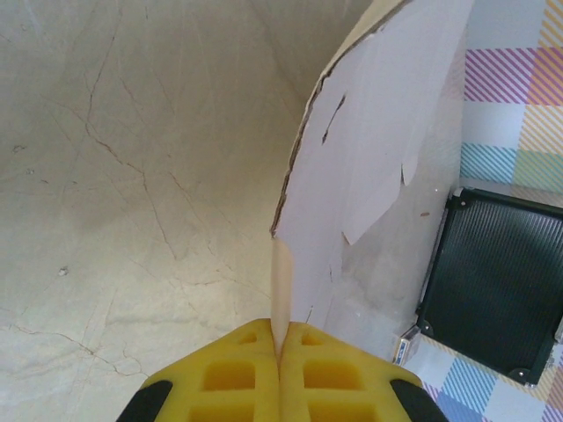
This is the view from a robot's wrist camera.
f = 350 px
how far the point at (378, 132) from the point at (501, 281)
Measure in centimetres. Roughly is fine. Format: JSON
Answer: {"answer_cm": 40}
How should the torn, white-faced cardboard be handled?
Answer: Gently, to avoid tearing it further.
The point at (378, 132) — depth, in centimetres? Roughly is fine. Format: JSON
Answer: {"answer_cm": 35}
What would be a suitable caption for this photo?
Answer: Yellow gripper fingers meet at the edge of a torn piece of cardboard, with a black ridged panel on a checked cloth nearby.
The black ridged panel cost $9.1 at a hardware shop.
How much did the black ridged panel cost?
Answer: $9.1
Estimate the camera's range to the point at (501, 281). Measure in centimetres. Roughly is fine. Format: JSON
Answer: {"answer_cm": 57}
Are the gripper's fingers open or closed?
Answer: The gripper's fingers are closed, or very nearly so.
